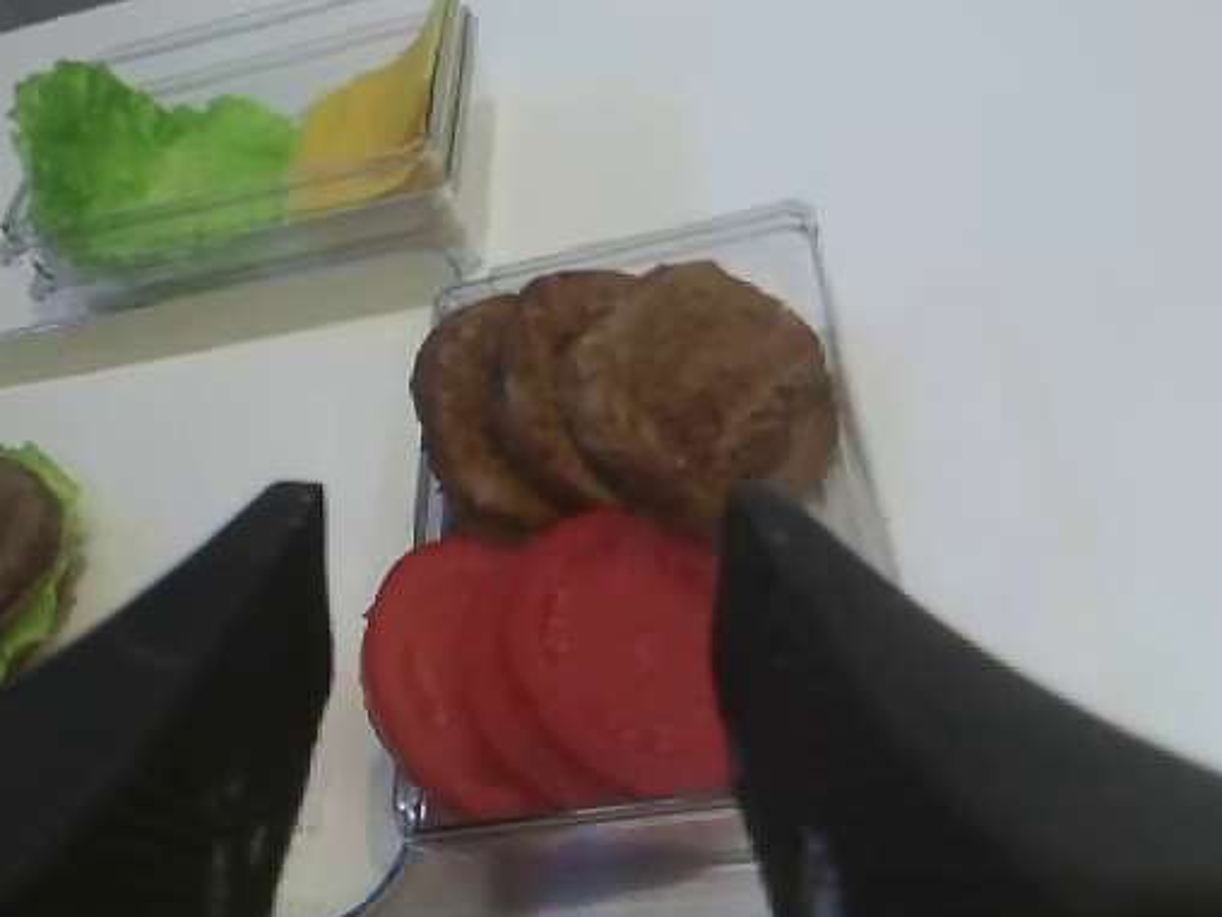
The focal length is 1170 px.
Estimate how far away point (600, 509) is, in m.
0.349
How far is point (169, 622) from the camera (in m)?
0.087
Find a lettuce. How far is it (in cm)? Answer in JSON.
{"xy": [138, 176], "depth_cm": 54.4}
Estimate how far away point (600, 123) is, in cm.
53.8
